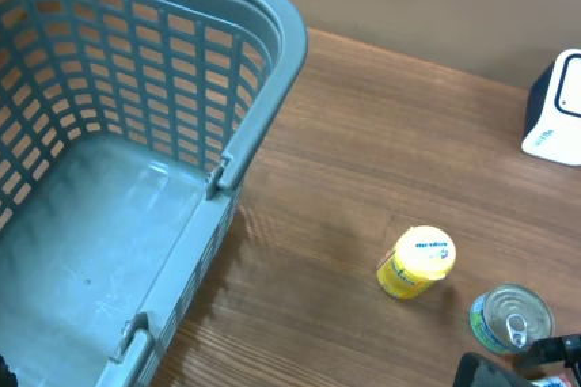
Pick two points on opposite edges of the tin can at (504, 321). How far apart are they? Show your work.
Actual span ≈ 8.2 cm
Edges: (476, 336), (543, 301)
Span in the image = √((543 − 476)² + (336 − 301)²) = 76 px
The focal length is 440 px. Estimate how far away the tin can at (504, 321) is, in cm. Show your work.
Distance = focal length × actual span / span in the image = 440 × 8.2 / 76 = 47.5 cm
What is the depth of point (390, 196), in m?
0.57
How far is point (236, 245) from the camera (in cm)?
54.0
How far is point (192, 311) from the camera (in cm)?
50.3
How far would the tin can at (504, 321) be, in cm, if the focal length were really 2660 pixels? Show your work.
Distance = focal length × actual span / span in the image = 2660 × 8.2 / 76 = 287.0 cm
